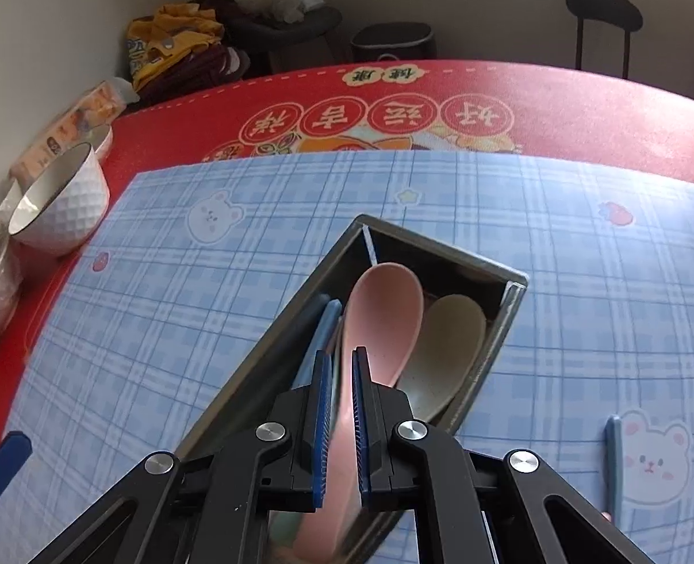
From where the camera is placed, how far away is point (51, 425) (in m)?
0.201

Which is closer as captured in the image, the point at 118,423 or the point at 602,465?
the point at 602,465

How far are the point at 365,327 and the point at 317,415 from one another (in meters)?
0.087

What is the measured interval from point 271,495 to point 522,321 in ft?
0.538

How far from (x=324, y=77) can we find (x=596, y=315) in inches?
15.98

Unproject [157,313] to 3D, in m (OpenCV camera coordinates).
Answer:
(-0.143, 0.024, 0.240)

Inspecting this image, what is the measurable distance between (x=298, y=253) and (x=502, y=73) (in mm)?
324

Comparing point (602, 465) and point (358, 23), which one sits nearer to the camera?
point (602, 465)

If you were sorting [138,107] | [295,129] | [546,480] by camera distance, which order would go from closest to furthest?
1. [546,480]
2. [295,129]
3. [138,107]

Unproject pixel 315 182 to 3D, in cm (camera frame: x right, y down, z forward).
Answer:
(-2.6, -8.1, 28.1)

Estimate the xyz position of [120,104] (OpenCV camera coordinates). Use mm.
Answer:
(-466, -366, 557)

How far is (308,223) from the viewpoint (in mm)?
256

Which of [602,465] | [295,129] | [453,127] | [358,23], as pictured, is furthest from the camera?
[358,23]

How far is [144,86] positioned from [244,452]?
787mm

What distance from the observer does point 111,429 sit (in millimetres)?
192

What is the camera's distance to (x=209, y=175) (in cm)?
32.7

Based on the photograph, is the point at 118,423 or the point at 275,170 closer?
the point at 118,423

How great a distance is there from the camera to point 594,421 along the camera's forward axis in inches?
5.47

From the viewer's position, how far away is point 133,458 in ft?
0.583

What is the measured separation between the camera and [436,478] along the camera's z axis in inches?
2.47

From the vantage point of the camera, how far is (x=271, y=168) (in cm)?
30.5

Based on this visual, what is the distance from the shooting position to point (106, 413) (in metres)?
0.199

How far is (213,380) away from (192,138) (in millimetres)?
326
